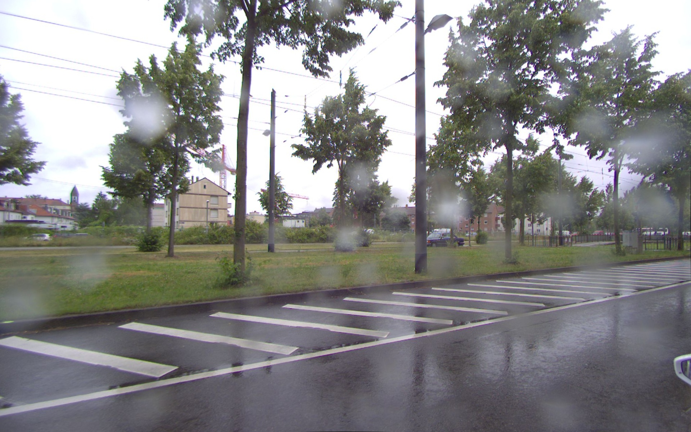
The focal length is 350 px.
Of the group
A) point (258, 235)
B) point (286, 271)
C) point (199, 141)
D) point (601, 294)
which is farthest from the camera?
point (258, 235)

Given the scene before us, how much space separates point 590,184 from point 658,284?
66.9 m

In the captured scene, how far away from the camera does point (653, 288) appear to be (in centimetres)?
879

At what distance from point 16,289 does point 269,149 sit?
556 inches

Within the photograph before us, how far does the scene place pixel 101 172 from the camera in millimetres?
26046

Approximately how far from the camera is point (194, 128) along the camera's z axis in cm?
1682

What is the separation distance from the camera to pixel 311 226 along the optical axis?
1818 inches

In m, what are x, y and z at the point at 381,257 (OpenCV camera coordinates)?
(1.37, 1.55, 14.60)

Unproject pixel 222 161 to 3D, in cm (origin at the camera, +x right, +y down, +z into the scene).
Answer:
(-638, -280, 1797)

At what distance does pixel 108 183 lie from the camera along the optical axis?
2696 cm

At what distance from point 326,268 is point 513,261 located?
23.0ft

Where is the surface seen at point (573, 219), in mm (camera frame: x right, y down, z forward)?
(41150, 201, 64670)

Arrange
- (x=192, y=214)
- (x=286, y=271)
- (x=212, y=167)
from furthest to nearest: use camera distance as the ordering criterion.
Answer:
(x=192, y=214)
(x=212, y=167)
(x=286, y=271)

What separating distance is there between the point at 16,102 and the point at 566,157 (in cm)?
3139

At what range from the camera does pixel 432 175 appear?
26.4 metres

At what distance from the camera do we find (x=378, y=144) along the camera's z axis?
73.6ft

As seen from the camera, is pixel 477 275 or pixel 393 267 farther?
pixel 393 267

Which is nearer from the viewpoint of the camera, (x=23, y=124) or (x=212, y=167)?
(x=212, y=167)

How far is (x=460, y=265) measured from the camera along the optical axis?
1137cm

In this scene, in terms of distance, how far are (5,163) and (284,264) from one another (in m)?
22.5

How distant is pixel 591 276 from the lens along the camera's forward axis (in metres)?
10.9

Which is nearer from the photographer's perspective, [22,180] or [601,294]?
[601,294]

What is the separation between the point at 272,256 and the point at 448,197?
17.0 meters
